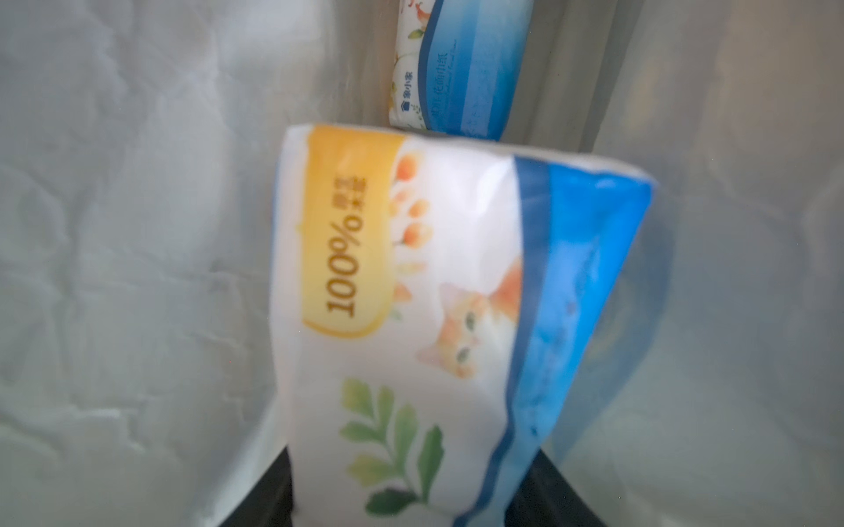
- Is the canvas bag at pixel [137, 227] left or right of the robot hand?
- I'd say left.
